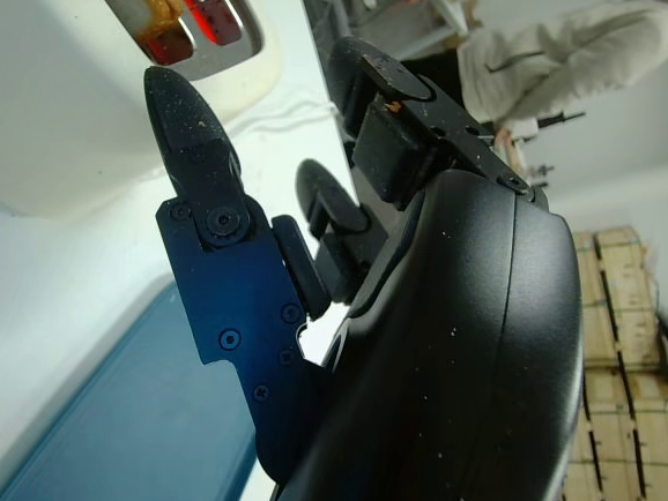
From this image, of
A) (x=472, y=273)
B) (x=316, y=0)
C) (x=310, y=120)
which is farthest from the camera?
(x=316, y=0)

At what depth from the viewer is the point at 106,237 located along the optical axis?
0.830ft

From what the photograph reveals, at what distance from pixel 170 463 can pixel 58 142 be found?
0.23 m

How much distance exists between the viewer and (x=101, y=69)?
0.12 metres

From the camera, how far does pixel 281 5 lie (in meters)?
0.49

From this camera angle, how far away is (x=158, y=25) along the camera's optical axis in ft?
0.48

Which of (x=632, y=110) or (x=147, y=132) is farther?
(x=632, y=110)

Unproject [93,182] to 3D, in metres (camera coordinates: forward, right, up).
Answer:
(0.181, -0.127, 0.036)

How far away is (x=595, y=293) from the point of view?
7.808 ft

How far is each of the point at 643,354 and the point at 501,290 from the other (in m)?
3.03

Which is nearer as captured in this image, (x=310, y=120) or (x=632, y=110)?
(x=310, y=120)

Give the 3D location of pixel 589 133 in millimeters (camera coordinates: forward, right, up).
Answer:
(2723, 2021, 927)

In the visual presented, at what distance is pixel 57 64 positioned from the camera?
0.406ft

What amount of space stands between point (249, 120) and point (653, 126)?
3337mm

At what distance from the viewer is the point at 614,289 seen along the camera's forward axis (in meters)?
2.33

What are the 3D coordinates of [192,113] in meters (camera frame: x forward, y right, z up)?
(0.086, -0.035, 0.034)

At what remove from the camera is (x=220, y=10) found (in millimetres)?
182

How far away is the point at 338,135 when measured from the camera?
556 millimetres

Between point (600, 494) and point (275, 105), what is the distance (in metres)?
3.26

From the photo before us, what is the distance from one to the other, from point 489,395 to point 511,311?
1.6 cm

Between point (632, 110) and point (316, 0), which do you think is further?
point (632, 110)

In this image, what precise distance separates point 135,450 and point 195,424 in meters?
0.05

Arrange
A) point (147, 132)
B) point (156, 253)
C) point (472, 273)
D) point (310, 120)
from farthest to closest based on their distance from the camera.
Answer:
point (310, 120) > point (156, 253) > point (147, 132) > point (472, 273)
